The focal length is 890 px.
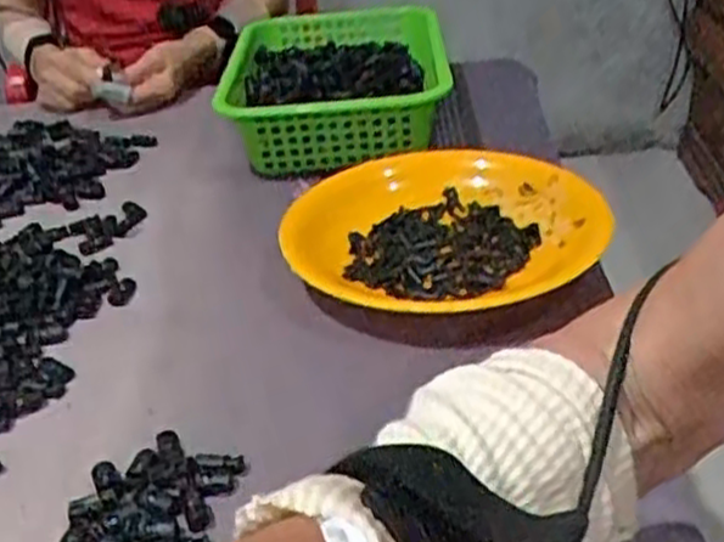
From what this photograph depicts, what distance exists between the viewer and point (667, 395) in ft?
1.017

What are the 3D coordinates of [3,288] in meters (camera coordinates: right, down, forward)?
(-0.269, 0.013, 0.672)

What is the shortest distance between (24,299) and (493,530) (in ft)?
1.676

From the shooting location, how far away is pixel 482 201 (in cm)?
75.5

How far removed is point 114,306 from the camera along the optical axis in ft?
2.238

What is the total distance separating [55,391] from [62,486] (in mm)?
97

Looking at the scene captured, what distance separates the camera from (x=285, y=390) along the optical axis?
576mm

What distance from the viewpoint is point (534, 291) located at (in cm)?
59.6

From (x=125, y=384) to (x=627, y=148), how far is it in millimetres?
1682

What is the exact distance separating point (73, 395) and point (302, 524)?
408mm

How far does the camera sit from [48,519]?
49.4 centimetres

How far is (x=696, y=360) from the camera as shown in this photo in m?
0.296

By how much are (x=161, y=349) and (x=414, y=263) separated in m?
0.202

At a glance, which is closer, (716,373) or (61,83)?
(716,373)

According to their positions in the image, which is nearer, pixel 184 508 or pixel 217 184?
pixel 184 508

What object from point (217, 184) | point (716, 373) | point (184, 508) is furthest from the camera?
point (217, 184)

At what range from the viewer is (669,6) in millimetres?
1868

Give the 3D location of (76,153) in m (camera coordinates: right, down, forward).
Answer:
(-0.297, -0.122, 0.929)

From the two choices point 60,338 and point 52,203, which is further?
point 52,203

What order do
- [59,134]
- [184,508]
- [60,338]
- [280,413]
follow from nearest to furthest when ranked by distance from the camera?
1. [184,508]
2. [280,413]
3. [60,338]
4. [59,134]

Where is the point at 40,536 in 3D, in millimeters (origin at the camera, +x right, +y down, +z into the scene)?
(-174, 144, 484)

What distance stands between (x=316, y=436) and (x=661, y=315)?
29.3cm

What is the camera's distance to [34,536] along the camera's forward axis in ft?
1.592
